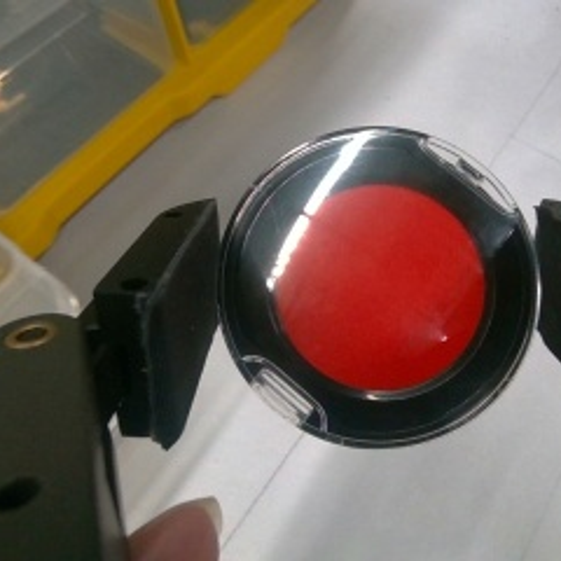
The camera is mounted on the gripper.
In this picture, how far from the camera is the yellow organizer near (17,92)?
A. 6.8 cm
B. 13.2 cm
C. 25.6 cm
C
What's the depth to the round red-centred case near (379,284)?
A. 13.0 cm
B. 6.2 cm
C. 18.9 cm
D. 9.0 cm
D
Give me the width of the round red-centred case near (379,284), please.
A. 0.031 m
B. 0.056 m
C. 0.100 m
B
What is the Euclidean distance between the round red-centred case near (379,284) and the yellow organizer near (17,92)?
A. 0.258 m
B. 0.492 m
A
